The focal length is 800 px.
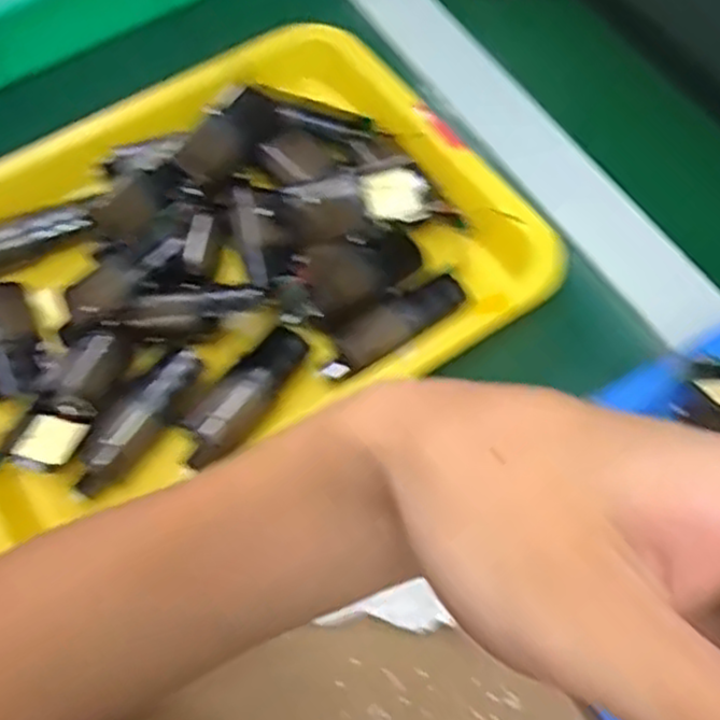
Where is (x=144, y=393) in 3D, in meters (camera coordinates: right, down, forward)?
(-0.110, 0.017, 0.409)

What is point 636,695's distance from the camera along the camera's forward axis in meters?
0.128

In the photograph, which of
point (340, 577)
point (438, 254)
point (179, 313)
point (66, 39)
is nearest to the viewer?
point (340, 577)

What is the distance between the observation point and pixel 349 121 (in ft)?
1.666

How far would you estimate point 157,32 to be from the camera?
0.601 metres

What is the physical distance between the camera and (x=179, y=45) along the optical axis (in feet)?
2.031

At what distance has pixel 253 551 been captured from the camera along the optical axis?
0.213 metres

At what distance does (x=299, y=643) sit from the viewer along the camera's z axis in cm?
36.2

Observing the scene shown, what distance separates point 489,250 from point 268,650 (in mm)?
246

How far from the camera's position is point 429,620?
363 mm

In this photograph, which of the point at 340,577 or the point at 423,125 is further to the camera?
the point at 423,125

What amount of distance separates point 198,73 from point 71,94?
0.471 ft

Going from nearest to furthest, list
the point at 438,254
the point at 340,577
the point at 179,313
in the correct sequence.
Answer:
the point at 340,577 < the point at 179,313 < the point at 438,254

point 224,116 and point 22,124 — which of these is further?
point 22,124

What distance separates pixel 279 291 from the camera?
422 mm

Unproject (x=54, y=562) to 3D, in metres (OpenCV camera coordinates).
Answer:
(-0.100, 0.066, 0.263)

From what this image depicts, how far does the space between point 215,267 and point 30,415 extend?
132 millimetres

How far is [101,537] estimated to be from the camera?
0.254m

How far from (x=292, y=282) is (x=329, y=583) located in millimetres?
231

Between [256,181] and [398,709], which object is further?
[256,181]

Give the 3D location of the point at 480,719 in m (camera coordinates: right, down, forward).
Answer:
(0.052, 0.156, 0.347)

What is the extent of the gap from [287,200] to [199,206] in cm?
5.5

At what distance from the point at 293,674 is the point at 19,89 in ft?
1.485
